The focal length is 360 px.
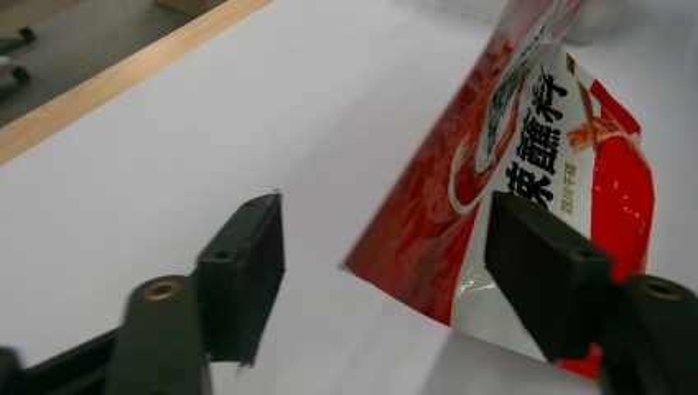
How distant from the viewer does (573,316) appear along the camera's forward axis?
0.07 meters

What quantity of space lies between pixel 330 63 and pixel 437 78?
0.10 meters

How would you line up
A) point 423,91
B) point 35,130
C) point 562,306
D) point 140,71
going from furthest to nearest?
point 140,71 > point 35,130 > point 423,91 > point 562,306

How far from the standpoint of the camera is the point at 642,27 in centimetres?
34.0

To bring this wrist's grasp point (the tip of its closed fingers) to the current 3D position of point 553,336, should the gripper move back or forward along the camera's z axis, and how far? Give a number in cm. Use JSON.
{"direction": "back", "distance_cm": 4.1}

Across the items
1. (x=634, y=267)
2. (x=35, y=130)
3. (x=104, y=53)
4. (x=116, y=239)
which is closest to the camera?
(x=634, y=267)

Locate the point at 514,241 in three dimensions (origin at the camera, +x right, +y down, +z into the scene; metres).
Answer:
(0.040, 0.011, 0.087)

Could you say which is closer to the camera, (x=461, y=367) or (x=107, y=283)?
(x=461, y=367)

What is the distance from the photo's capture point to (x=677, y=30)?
33.3 centimetres

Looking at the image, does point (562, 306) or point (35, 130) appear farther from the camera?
point (35, 130)

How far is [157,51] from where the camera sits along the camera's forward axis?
401mm

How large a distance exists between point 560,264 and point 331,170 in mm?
195

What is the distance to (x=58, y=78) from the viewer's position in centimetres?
141.1

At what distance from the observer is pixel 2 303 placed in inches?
8.23

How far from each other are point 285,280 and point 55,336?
0.13m

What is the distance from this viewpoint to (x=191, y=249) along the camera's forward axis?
0.22 meters

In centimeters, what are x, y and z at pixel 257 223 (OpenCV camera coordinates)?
(-2.2, 0.6, 8.5)

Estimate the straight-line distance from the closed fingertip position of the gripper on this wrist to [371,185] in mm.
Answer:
133

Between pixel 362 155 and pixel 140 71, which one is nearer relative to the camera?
pixel 362 155

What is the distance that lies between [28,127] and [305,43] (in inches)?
10.77

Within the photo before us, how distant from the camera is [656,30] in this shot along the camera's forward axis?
1.099ft

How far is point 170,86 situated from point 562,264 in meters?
0.35

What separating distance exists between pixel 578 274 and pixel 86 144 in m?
0.34

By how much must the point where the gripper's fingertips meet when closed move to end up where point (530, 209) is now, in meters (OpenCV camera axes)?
(0.036, -0.004, -0.024)

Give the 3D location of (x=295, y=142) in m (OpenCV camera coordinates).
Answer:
(-0.041, -0.043, 0.275)

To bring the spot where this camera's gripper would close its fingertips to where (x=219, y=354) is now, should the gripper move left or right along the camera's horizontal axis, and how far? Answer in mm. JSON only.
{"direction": "left", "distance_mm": 36}

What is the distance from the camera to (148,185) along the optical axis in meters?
0.26
